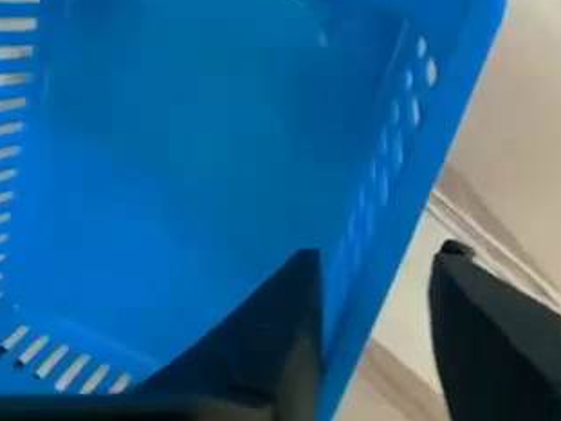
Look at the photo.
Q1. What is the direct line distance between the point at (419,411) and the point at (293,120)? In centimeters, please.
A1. roughly 8.8 cm

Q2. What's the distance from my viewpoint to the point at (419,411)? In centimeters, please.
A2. Depth: 16.4 cm.

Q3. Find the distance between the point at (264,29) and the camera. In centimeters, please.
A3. Its depth is about 13.6 cm.

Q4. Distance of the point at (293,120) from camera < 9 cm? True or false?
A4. False

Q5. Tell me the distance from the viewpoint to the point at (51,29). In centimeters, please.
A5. 15.2 cm.

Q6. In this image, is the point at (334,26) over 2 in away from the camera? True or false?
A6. True

